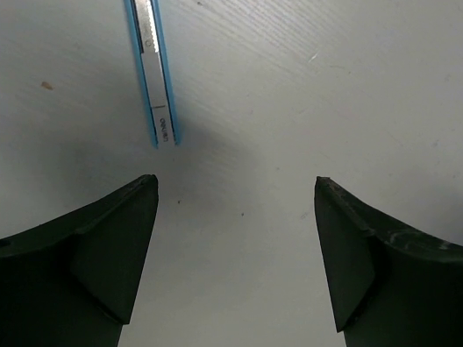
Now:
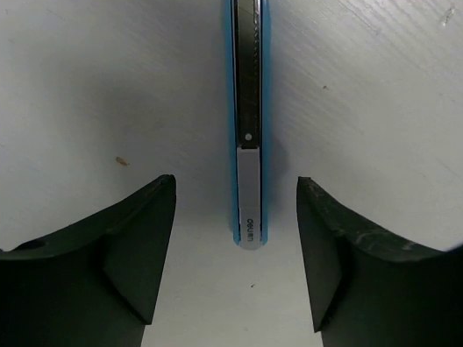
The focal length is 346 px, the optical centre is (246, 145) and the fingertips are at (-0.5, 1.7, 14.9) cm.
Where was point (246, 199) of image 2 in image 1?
[155, 99]
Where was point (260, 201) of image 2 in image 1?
[168, 100]
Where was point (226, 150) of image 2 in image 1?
[134, 64]
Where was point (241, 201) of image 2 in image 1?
[152, 102]
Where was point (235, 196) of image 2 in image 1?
[147, 99]
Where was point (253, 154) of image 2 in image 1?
[154, 54]
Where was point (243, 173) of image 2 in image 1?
[149, 74]
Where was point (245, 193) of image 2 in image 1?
[153, 93]
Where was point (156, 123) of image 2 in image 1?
[75, 47]
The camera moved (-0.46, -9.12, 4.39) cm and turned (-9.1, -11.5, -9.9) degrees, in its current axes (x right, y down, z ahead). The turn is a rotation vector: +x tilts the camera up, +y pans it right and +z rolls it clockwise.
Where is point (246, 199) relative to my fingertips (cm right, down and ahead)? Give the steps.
In image 1: (155, 99)
Lens distortion: small
With the camera's turn undone = (155, 99) rotated by (9.1, 11.5, 9.9) degrees = (238, 34)
Disparity in y = 34 - 199 = -165 px
Pixels from centre = 34 - 145 = -111 px
Depth = (focal length × move down - pixels from centre × move ahead) / disparity = (346 × (-9.12) - (-111) × 4.39) / (-165) = (-3155.52 - (-487.29)) / (-165) = -2668.23 / (-165) = 16.2 cm
Right of the camera = (x - centre x) × depth / focal length = (246 - 246) × 16.2 / 346 = 0.0 cm
Down from the camera = (y - centre y) × depth / focal length = (199 - 145) × 16.2 / 346 = 2.5 cm
From the fingertips = (right, down, depth) - fingertips = (0.0, 2.5, 16.2) - (-0.5, 1.7, 14.9) = (0.5, 0.8, 1.3) cm
If I closed now, would that point be between the fingertips? maybe
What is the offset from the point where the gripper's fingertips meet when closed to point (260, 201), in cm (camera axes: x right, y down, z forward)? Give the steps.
In image 1: (168, 100)
Lens distortion: small
With the camera's turn undone = (168, 100) rotated by (9.1, 11.5, 9.9) degrees = (251, 37)
Disparity in y = 37 - 201 = -164 px
Pixels from centre = 37 - 145 = -108 px
Depth = (focal length × move down - pixels from centre × move ahead) / disparity = (346 × (-9.12) - (-108) × 4.39) / (-164) = (-3155.52 - (-474.12)) / (-164) = -2681.4 / (-164) = 16.4 cm
Right of the camera = (x - centre x) × depth / focal length = (260 - 246) × 16.4 / 346 = 0.7 cm
Down from the camera = (y - centre y) × depth / focal length = (201 - 145) × 16.4 / 346 = 2.7 cm
From the fingertips = (right, down, depth) - fingertips = (0.7, 2.7, 16.4) - (-0.5, 1.7, 14.9) = (1.2, 1.0, 1.5) cm
If I closed now, would that point be between the fingertips? maybe
